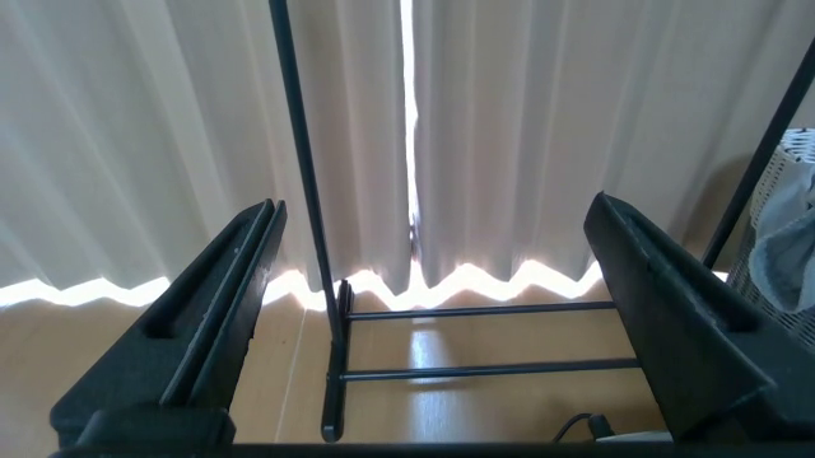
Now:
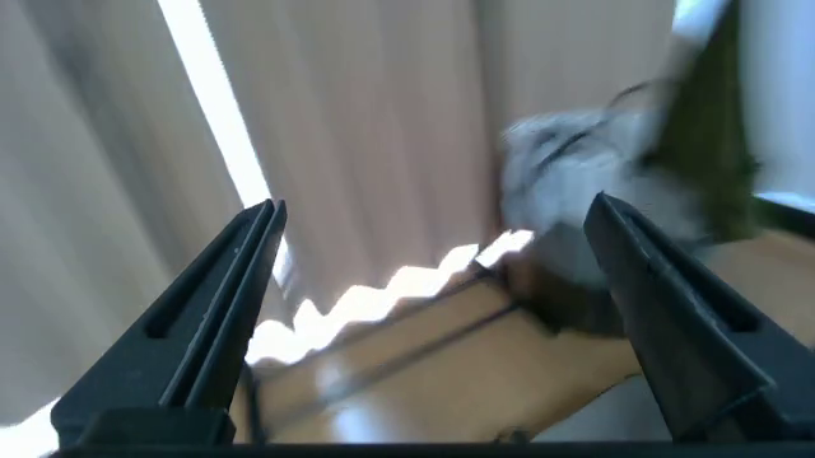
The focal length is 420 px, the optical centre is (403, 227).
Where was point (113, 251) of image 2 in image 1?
[252, 145]
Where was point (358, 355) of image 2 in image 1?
[464, 333]
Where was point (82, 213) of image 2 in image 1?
[231, 96]
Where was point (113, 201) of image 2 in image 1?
[263, 91]
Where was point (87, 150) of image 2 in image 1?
[250, 27]
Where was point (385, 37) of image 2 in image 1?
out of view
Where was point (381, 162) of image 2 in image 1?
[571, 123]
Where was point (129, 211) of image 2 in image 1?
[276, 107]
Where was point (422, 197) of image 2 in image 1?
[603, 180]
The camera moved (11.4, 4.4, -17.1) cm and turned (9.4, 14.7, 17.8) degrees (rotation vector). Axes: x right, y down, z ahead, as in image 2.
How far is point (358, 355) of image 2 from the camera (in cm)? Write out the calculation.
Same point in image 1: (464, 333)
Lens distortion: small
With the camera's turn undone = (464, 333) rotated by (-9.4, -14.7, -17.8) degrees = (399, 399)
Disparity in y = 399 - 355 = 44 px
Pixels from centre = 399 - 227 = 172 px
Depth = (focal length * move down - pixels from centre * move ahead) / disparity = (420 * 4.4 - 172 * (-17.1)) / 44 = (1848 - (-2941.2)) / 44 = 4789.2 / 44 = 108.8 cm
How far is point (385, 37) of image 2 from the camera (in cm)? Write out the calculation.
Same point in image 1: out of view, so can't triangulate
Depth: about 94.8 cm
